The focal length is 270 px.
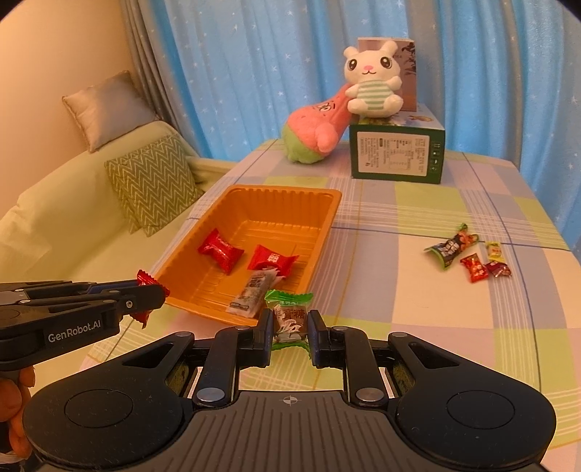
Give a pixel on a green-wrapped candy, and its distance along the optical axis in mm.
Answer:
(288,311), 141 mm

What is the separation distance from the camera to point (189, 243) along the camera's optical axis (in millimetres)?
398

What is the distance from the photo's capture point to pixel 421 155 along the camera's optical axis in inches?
19.44

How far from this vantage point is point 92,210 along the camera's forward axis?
1.033 m

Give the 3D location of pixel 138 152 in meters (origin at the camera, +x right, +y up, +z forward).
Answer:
(-0.725, 0.474, 1.093)

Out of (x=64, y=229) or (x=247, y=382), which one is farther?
(x=64, y=229)

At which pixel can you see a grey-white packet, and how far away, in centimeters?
(251, 295), 34.7 centimeters

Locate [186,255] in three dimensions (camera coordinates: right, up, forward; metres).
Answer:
(-0.157, -0.006, 0.394)

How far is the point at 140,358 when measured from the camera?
0.071 m

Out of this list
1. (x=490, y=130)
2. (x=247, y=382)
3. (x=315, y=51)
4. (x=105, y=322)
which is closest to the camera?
(x=105, y=322)

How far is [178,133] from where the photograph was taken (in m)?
1.355

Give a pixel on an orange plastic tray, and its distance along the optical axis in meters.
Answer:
(329, 225), 0.374 meters

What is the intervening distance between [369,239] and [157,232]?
1.039 metres

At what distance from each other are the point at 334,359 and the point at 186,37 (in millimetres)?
1455

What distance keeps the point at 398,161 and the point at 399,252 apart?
23.2cm

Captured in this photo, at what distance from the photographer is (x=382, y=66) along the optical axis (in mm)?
438

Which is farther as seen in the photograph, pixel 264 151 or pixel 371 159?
pixel 264 151

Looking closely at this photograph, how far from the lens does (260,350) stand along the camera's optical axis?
8.9cm

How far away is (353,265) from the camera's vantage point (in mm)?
400

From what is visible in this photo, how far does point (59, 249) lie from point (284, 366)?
4.100ft
